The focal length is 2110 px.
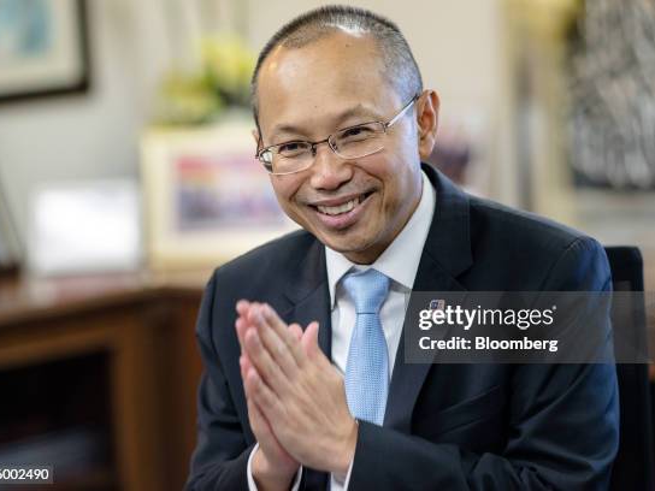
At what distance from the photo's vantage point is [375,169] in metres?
2.55

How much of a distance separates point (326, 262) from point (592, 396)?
0.55 metres

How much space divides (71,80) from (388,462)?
167 inches

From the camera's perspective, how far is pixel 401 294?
109 inches

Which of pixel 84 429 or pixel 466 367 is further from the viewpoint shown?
pixel 84 429

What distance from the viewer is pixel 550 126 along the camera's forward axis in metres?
5.40

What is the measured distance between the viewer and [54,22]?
6.45m

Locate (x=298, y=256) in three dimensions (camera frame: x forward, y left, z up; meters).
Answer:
(3.00, 0.04, -0.02)

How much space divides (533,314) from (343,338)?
335 mm

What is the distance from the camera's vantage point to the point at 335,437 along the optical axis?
2.43m

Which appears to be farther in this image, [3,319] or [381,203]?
[3,319]

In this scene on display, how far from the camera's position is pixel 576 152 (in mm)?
5321

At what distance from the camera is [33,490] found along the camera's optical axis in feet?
11.6

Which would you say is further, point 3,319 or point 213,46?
point 213,46

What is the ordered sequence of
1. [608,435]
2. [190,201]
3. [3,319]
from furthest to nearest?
[190,201], [3,319], [608,435]

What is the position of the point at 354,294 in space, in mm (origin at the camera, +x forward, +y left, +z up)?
(2787, -36, -65)

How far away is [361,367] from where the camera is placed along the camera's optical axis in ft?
8.82

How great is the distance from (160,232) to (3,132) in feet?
2.02

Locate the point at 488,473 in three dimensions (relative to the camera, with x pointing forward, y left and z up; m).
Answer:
(2.46, -0.19, -0.27)

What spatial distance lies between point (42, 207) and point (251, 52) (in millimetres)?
964

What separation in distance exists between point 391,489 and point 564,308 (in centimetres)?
31

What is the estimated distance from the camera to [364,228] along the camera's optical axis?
103 inches

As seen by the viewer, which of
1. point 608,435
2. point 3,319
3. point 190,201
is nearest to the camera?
point 608,435
